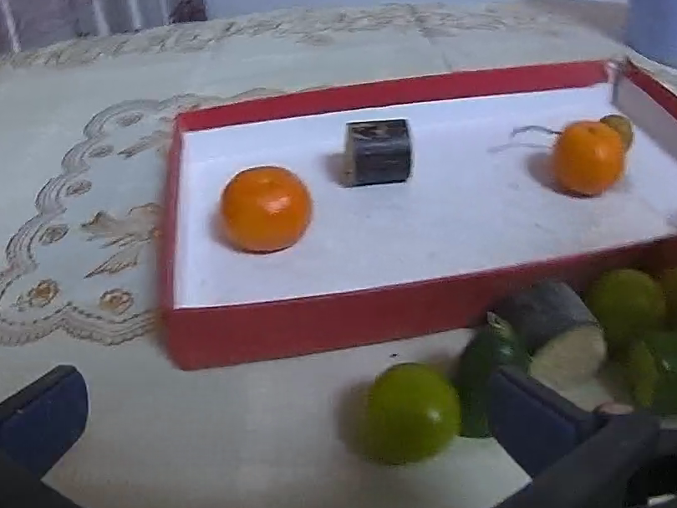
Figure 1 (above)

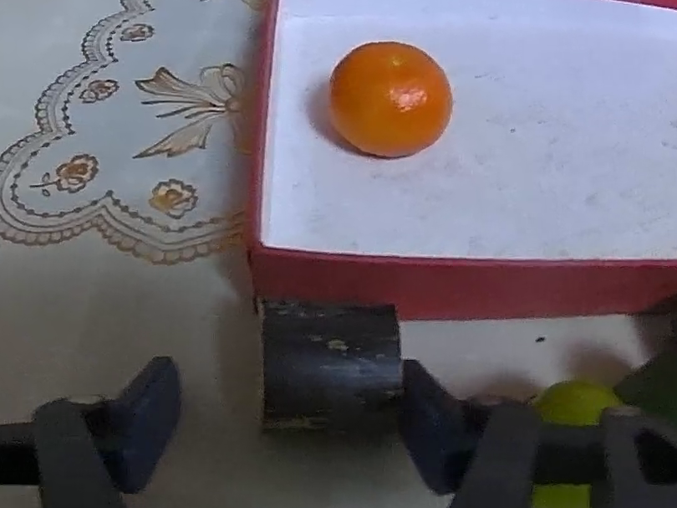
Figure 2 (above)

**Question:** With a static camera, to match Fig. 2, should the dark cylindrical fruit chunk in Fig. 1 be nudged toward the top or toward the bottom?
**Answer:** Toward the bottom.

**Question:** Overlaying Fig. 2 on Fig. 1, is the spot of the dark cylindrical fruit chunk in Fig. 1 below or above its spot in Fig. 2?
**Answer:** Above.

